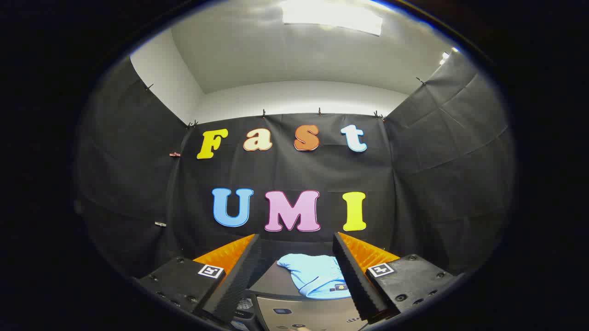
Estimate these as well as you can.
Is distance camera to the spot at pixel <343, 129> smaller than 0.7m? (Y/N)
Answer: N
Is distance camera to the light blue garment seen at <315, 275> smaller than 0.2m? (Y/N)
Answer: N
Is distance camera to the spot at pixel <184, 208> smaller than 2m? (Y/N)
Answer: Y
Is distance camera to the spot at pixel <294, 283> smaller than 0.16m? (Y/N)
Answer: N
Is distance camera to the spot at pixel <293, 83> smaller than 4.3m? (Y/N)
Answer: Y
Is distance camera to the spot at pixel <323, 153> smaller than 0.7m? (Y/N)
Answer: N
